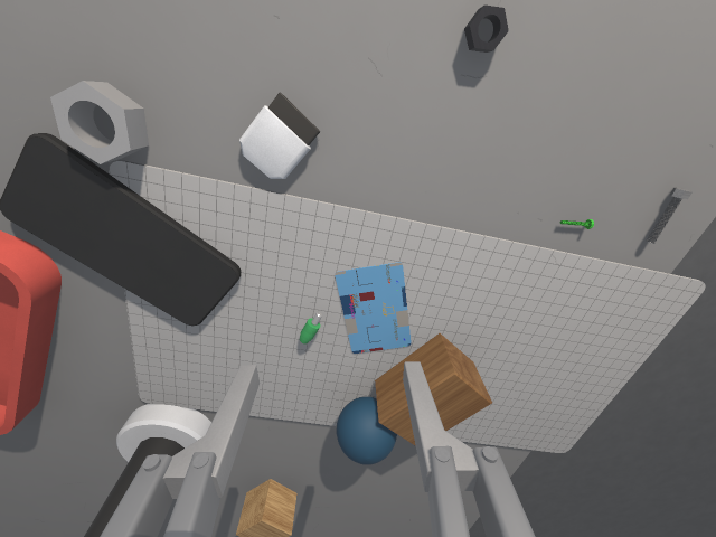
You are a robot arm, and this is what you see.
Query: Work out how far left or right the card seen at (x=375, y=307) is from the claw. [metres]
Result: 0.029m to the right
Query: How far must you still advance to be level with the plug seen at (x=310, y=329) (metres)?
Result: 0.108m
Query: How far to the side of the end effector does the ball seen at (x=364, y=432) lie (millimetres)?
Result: 19mm to the right
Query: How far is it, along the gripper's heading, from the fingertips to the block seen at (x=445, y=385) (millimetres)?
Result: 73mm
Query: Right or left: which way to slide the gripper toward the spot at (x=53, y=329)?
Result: Left
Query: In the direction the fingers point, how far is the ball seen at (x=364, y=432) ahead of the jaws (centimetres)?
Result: 7.5cm
